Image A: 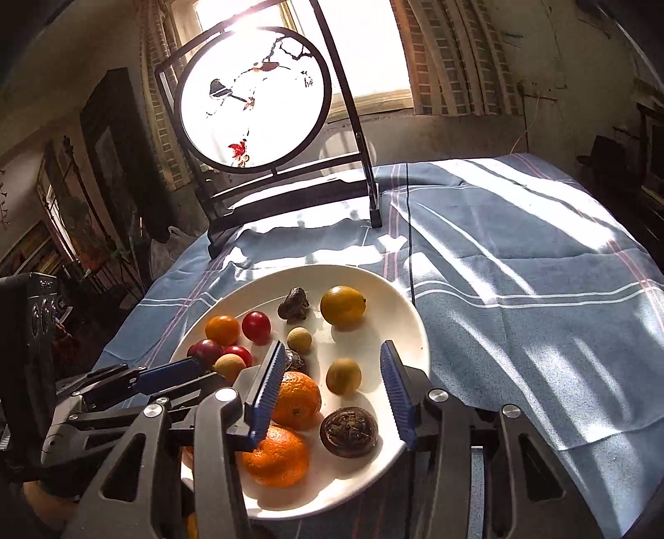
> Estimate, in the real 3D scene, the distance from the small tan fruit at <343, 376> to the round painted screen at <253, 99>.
0.454 metres
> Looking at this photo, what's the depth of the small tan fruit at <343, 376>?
0.179 metres
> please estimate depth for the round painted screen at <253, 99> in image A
0.352 metres
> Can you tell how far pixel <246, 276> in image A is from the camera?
0.389 metres
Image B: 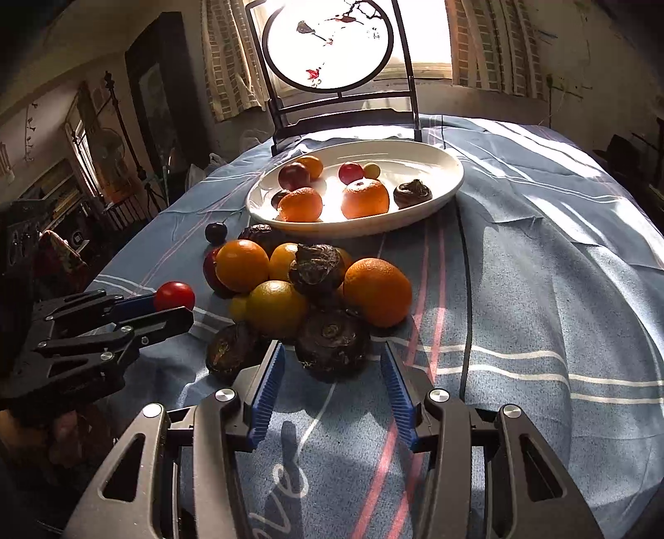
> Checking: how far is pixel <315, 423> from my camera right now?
0.113 metres
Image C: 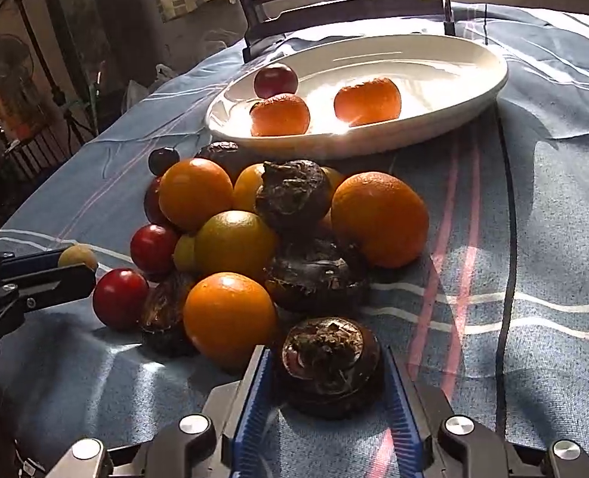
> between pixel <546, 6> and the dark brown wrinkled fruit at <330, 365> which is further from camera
pixel <546, 6>
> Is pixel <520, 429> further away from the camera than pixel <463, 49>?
no
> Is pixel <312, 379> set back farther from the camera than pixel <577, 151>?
no
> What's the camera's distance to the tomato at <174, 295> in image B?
0.145 metres
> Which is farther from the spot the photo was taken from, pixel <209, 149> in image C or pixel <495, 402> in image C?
pixel <209, 149> in image C
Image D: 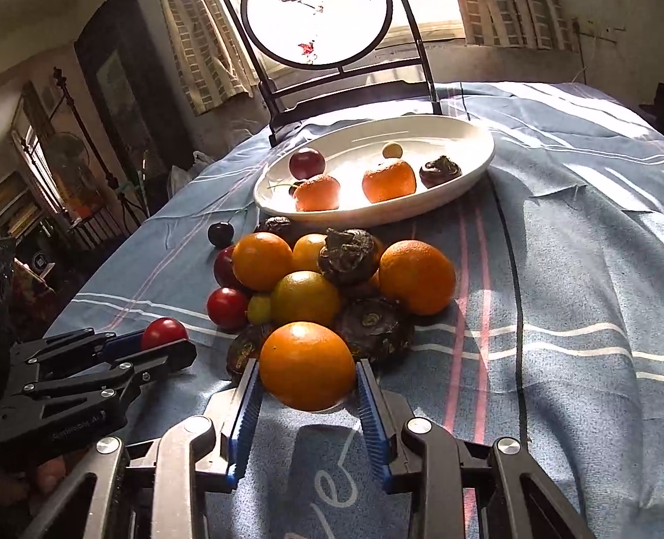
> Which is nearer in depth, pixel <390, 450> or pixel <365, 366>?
pixel <390, 450>
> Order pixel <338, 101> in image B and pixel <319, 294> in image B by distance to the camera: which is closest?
pixel <319, 294> in image B
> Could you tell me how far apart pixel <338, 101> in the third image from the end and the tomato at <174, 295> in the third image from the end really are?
0.567 metres
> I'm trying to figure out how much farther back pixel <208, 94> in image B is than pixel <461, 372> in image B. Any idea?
0.822 metres
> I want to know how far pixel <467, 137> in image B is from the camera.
0.439 metres
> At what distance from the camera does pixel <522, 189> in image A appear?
0.366 metres
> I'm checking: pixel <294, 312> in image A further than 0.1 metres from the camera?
yes
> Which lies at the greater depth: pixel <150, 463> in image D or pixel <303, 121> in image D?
pixel <303, 121> in image D
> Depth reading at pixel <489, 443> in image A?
0.061 metres
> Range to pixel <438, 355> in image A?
0.193 metres
